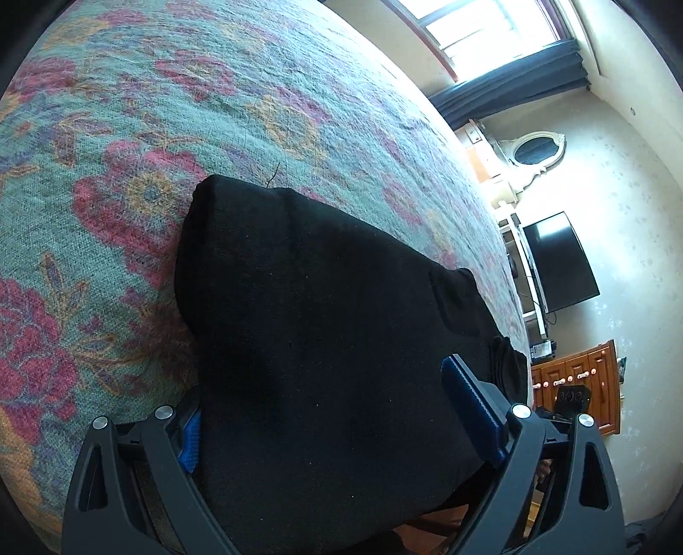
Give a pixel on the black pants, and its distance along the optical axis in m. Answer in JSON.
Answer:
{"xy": [332, 342], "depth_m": 0.131}

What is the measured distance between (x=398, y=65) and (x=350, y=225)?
328.1 cm

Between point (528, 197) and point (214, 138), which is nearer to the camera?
point (214, 138)

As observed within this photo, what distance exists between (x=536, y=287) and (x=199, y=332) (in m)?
2.33

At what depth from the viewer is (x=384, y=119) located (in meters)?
0.41

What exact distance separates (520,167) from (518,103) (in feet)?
3.31

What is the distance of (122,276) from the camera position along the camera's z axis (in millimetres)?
86

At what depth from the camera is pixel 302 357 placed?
115 millimetres

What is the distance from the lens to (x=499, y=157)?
2.41m

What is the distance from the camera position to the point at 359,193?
246mm

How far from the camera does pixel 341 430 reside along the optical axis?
0.12 meters

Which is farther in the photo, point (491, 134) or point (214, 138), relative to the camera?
point (491, 134)

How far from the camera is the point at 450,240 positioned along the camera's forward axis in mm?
398

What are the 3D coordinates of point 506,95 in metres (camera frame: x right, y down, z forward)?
(2.069, -2.366, 2.138)

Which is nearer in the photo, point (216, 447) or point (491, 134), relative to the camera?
point (216, 447)

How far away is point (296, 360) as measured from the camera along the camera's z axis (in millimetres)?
112

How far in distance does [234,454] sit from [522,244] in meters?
2.60

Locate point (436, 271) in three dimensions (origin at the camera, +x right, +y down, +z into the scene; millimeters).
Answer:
(95, -13, 250)
